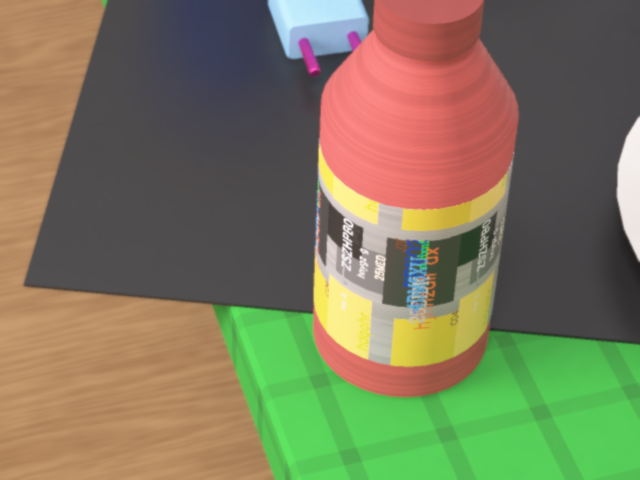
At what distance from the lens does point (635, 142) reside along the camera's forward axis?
0.647 metres

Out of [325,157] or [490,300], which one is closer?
[325,157]

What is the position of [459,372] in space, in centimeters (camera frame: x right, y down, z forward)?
(4.4, 4.2, 58.7)

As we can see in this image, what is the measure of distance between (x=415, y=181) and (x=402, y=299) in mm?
49

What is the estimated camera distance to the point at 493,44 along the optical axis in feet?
2.333

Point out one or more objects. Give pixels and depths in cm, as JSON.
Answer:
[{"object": "bottle", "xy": [412, 200], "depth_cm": 52.5}]

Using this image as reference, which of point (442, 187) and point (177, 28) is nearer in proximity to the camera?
point (442, 187)

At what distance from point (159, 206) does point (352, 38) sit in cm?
10.6

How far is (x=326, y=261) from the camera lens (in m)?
0.565

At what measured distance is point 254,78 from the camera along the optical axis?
2.274 ft

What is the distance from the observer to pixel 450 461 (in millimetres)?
571

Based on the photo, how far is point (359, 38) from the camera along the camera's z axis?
0.695m

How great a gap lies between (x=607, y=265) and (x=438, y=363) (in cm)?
8.5

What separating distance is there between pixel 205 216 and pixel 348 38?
0.101 metres

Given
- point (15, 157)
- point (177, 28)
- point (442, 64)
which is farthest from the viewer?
point (15, 157)

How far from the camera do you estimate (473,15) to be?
501 mm

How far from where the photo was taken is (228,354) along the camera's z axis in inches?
70.19

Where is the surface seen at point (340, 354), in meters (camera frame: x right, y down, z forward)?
(0.006, 0.036, 0.584)
